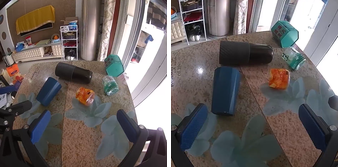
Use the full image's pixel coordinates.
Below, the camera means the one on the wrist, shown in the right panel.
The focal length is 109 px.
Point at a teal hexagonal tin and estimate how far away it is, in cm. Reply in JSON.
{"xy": [284, 34], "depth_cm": 41.9}
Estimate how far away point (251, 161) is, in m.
0.205
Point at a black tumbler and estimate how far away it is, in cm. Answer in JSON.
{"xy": [245, 52], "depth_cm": 32.7}
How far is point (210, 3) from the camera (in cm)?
117.5
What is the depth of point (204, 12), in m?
1.296
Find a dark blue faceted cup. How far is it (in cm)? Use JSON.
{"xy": [225, 91], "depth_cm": 25.0}
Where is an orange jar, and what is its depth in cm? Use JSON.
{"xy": [279, 78], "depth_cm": 30.2}
